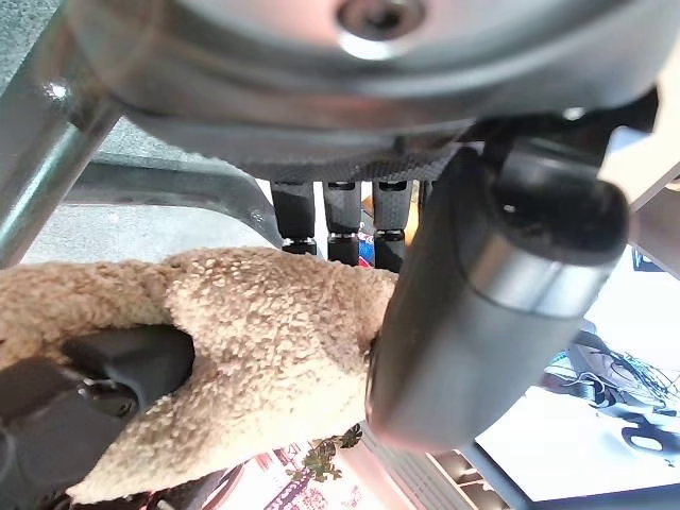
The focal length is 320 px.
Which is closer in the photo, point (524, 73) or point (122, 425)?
point (524, 73)

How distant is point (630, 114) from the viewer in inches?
2.17

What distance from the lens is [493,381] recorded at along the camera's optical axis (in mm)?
72

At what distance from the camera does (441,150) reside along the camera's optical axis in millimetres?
65

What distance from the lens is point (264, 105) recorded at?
0.064 meters

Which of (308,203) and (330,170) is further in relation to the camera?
(308,203)

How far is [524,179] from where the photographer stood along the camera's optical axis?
58 mm

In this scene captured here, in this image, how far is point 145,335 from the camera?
9.8 cm

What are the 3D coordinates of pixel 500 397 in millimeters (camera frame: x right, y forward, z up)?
(34, 75, -30)

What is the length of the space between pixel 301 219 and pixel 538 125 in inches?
3.68

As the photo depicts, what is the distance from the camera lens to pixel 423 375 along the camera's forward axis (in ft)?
0.253

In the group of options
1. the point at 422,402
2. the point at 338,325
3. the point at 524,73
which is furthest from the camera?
the point at 338,325

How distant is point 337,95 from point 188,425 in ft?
0.340

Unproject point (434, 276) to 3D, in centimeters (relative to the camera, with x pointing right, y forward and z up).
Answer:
(1.6, 6.7, -0.2)

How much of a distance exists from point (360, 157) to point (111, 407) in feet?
0.307

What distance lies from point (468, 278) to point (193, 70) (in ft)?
0.214

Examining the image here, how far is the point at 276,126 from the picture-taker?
68 mm
